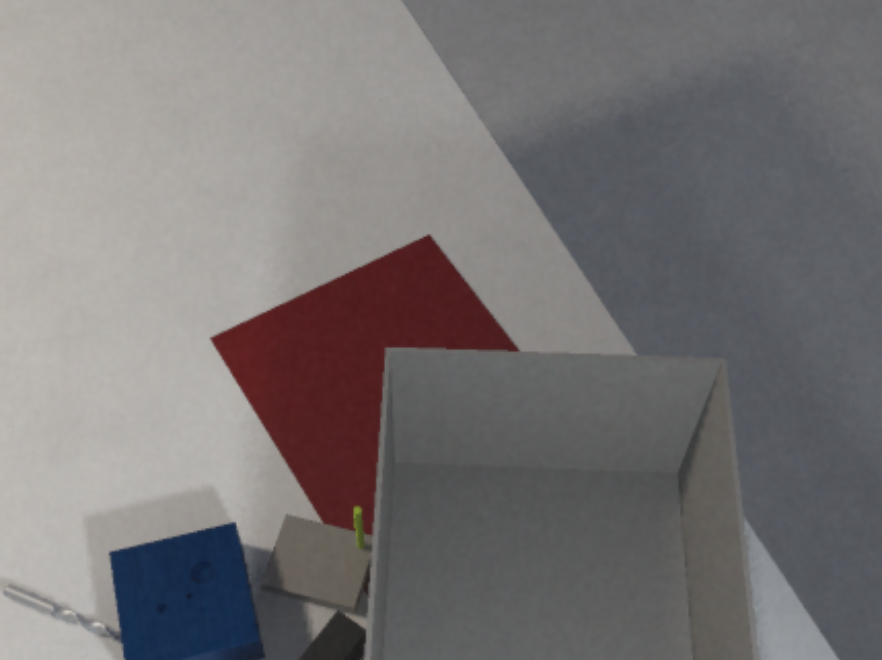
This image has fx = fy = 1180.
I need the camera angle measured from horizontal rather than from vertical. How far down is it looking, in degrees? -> 55
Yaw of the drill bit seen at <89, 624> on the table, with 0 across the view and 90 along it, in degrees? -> 22
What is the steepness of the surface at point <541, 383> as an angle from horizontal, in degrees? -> 90
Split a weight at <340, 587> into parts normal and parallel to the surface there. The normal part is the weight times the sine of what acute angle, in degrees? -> 90
